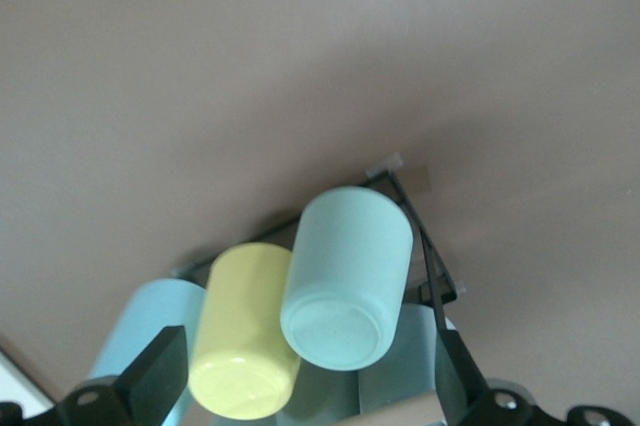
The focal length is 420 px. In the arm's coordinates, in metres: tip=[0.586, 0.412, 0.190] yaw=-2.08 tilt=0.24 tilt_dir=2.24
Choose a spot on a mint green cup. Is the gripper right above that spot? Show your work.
Mint green cup: pixel (348, 280)
Spot straight below the gripper: (328, 278)
Error right in the image ~ 0.010 m
Error up in the image ~ -0.001 m
Image right, in the arm's axes = (cos(yaw), sin(yaw)) = (cos(-2.08), sin(-2.08)) = (-0.487, -0.873)
Image up, in the arm's axes = (-sin(yaw), cos(yaw)) = (0.873, -0.487)
Move = error right * image right + error up * image up = 0.010 * (-0.487, -0.873) + (-0.001) * (0.873, -0.487) = (-0.006, -0.008) m
New position = tip + move = (0.586, 0.412) + (-0.006, -0.008) = (0.580, 0.404) m
Distance to move = sqrt((-0.006)**2 + (-0.008)**2) = 0.010 m
Lined up (within 0.02 m)? 0.010 < 0.02, so yes
